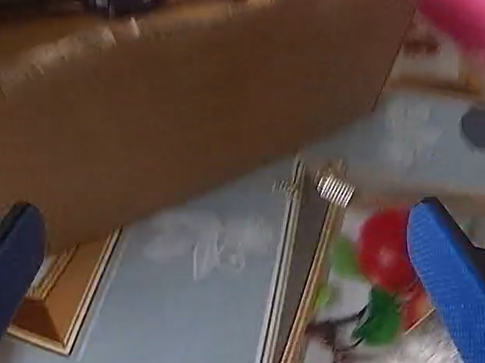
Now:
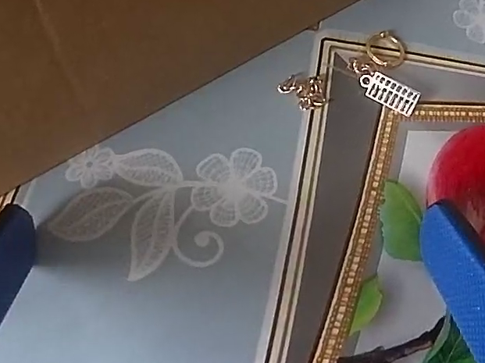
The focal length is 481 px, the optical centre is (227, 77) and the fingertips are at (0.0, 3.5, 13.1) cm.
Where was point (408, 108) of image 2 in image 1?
[346, 200]
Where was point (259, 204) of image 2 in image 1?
[264, 242]
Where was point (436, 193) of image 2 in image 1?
[361, 245]
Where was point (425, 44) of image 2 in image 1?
[360, 163]
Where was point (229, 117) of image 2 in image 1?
[244, 198]
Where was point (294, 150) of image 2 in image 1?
[282, 216]
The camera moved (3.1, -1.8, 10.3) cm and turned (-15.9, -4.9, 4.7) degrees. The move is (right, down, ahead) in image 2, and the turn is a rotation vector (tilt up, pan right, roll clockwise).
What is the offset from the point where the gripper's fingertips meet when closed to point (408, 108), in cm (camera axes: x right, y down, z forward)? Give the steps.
Same point in image 1: (346, 200)
Lens distortion: too large to triangulate
Depth by eye ≈ 13.2 cm
Right of the camera ≈ 5.2 cm
Down from the camera ≈ 0.9 cm
Offset = (right, down, depth) - fingertips = (5.2, 0.9, 13.2) - (0.0, 3.5, 13.1) = (5.2, -2.6, 0.1) cm
Between the fingers? no
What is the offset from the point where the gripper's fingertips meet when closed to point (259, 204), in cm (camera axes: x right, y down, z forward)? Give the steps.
Same point in image 1: (264, 242)
Lens distortion: too large to triangulate
Depth by eye ≈ 11.9 cm
Right of the camera = (x - centre x) × depth / focal length = (259 - 227) × 11.9 / 481 = 0.8 cm
Down from the camera = (y - centre y) × depth / focal length = (204 - 77) × 11.9 / 481 = 3.1 cm
Offset = (right, down, depth) - fingertips = (0.8, 3.1, 11.9) - (0.0, 3.5, 13.1) = (0.8, -0.4, -1.2) cm
Between the fingers? yes
